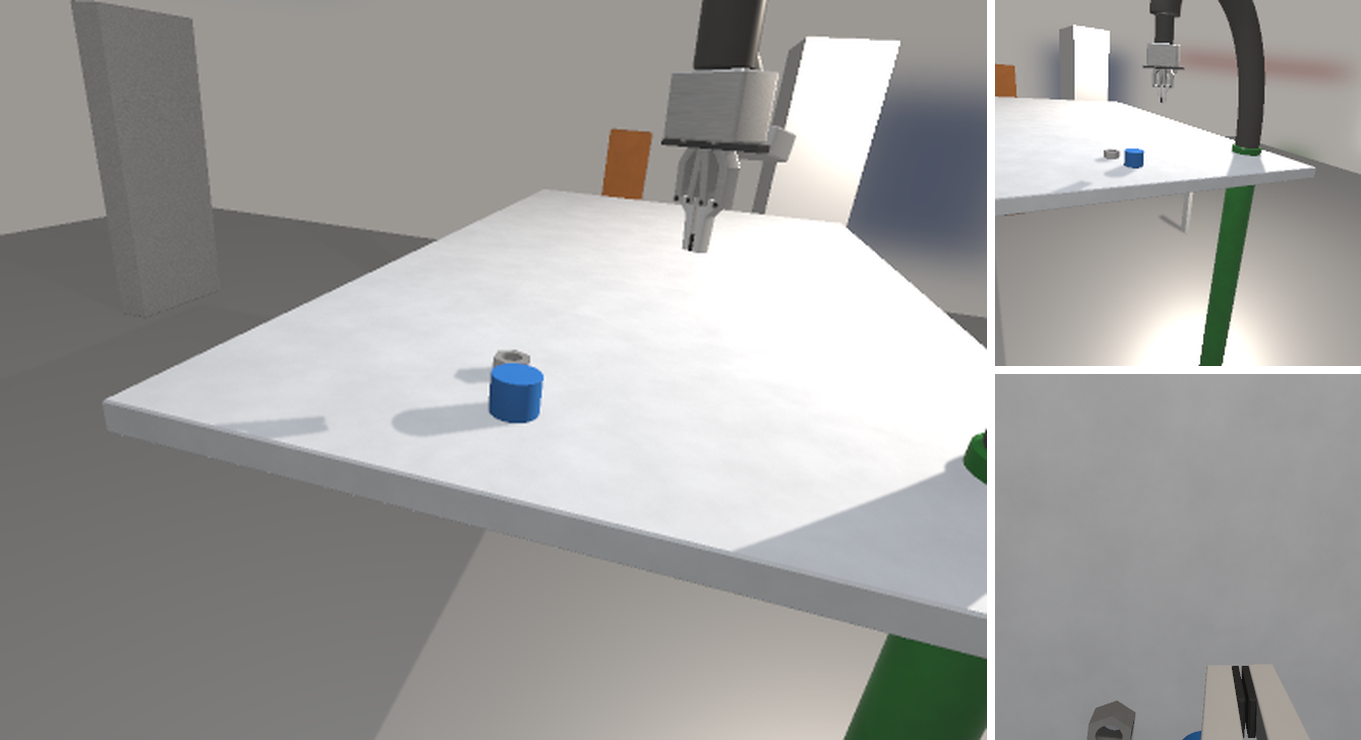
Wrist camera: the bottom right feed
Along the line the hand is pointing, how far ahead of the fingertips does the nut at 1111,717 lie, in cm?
About 11.0cm along the axis.

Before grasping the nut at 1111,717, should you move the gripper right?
No

